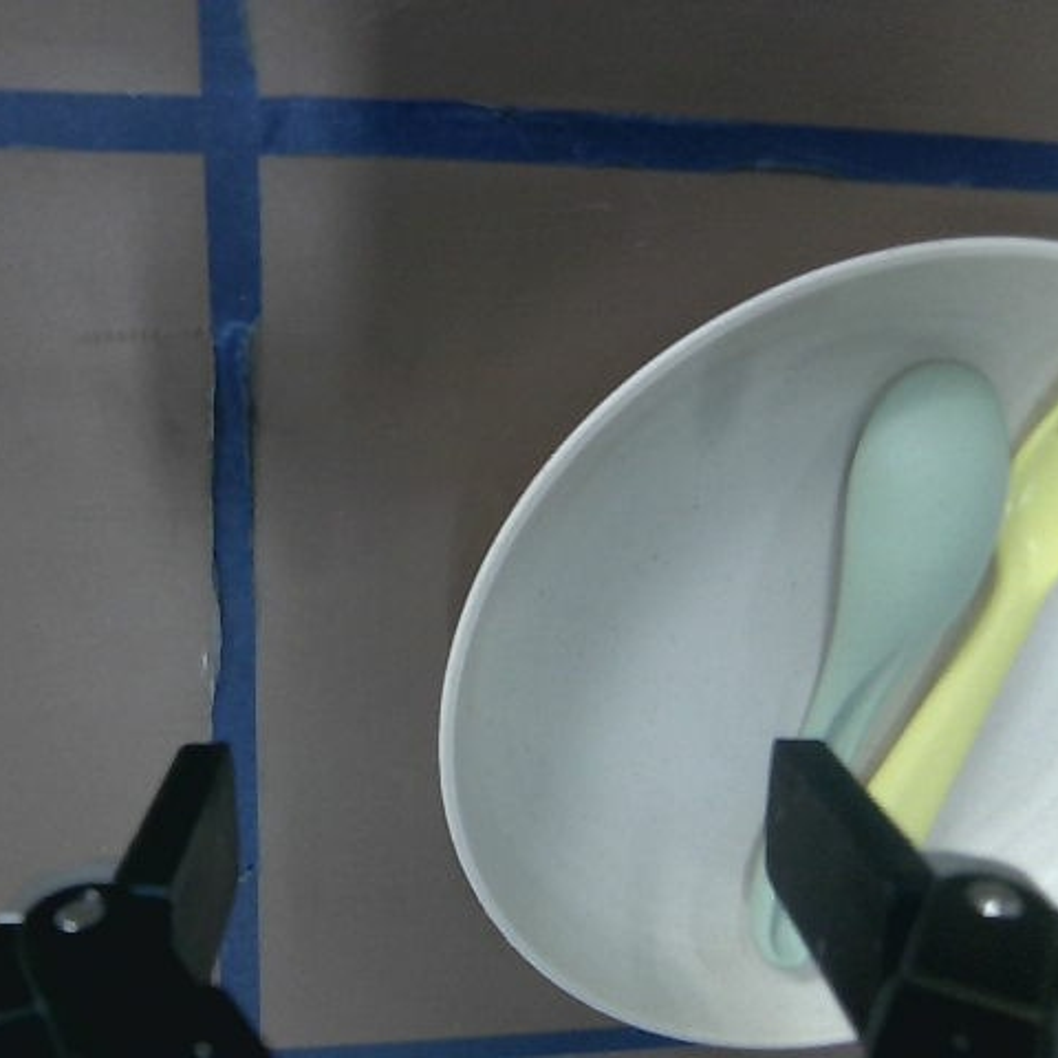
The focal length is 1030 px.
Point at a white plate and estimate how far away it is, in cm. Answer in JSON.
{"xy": [642, 638], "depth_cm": 24.1}
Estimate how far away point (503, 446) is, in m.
0.22
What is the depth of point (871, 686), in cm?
23.8
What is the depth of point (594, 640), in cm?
24.0
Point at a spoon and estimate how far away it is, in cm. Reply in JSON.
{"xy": [926, 486], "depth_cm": 21.5}
